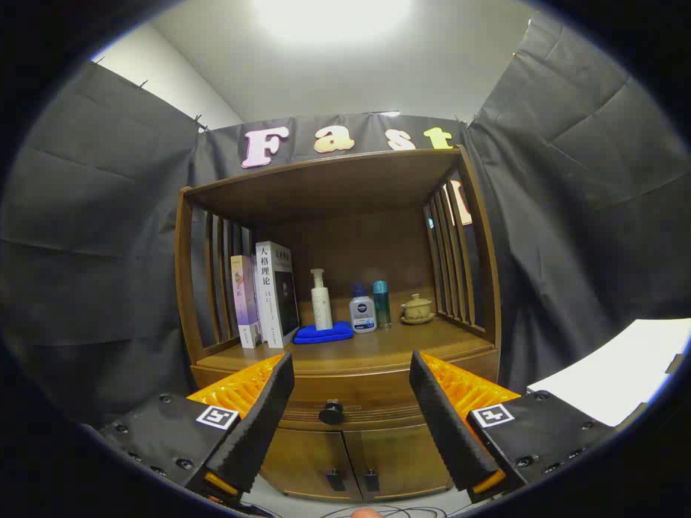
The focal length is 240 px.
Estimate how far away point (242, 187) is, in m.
0.42
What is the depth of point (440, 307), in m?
0.63
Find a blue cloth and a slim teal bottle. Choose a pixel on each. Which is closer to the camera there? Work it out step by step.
Blue cloth: at (308, 334), depth ≈ 52.0 cm
Slim teal bottle: at (381, 291), depth ≈ 58.6 cm
Depths: 52.0 < 58.6
Closer: blue cloth
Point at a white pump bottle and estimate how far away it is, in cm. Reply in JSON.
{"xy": [317, 293], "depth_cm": 58.9}
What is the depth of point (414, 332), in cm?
52.2
